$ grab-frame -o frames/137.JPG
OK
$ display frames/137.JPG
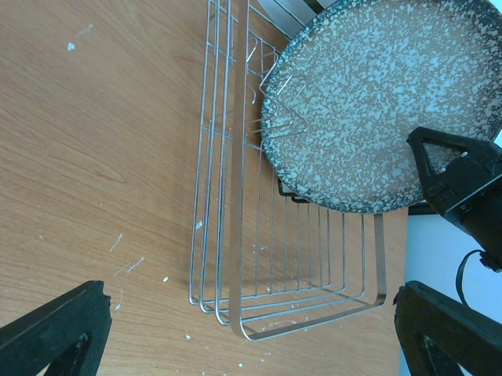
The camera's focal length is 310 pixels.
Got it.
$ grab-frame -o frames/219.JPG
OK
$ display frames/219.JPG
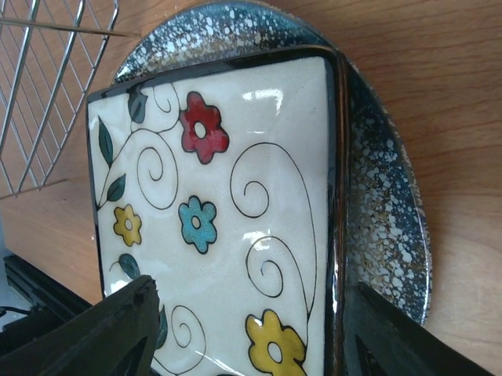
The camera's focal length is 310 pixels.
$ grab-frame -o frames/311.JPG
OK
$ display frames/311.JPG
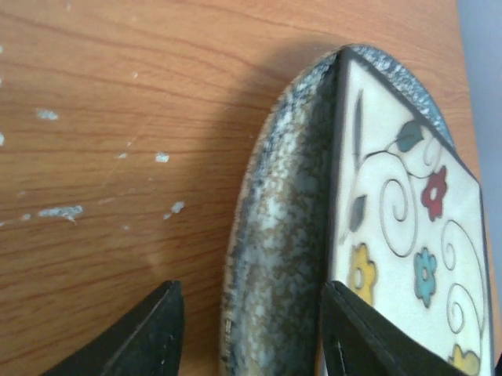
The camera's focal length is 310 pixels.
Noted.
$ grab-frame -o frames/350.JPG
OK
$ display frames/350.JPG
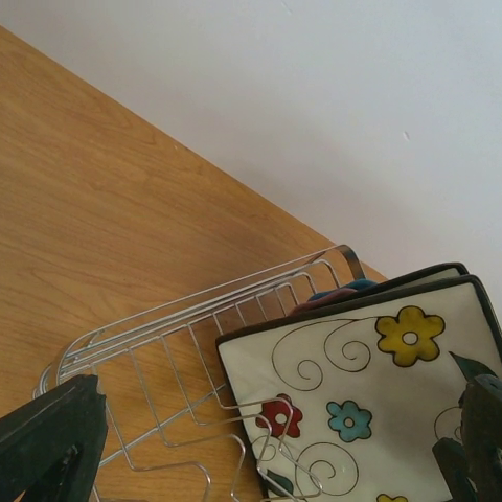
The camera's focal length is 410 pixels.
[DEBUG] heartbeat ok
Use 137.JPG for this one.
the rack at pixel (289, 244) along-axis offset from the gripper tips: 0.331 metres
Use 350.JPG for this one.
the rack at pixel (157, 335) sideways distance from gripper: left by 0.110 metres
